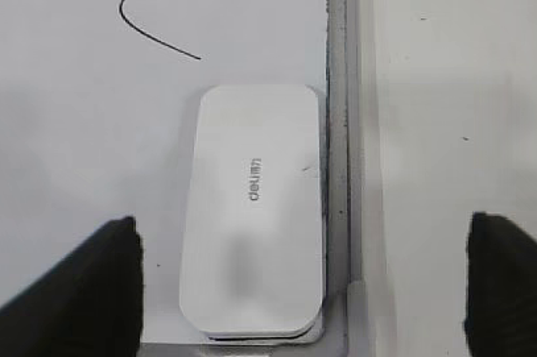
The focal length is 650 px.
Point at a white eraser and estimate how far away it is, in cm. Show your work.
Location: (252, 214)
Edge pixels: (185, 214), (323, 214)
Apparent size = 323 − 185 = 138 px
True size ≈ 6.0 cm
Distance = focal length × true size ÷ apparent size = 650 × 6.0 ÷ 138 = 28.3 cm
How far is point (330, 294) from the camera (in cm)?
28.5
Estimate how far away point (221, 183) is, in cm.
28.8
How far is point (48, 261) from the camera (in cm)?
30.3
